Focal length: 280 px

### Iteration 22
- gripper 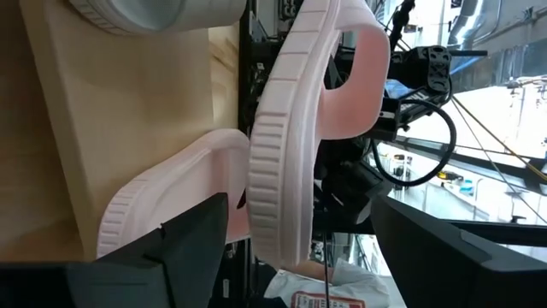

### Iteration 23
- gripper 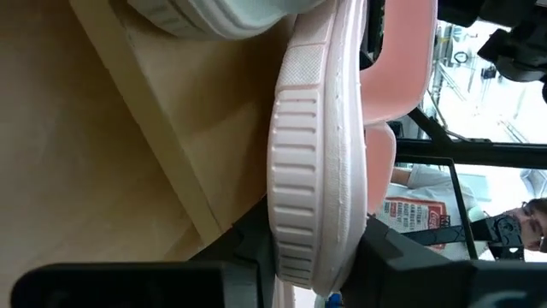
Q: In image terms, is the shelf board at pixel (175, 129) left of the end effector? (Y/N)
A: Y
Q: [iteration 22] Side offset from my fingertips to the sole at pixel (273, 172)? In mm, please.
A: Estimate: 11 mm left.
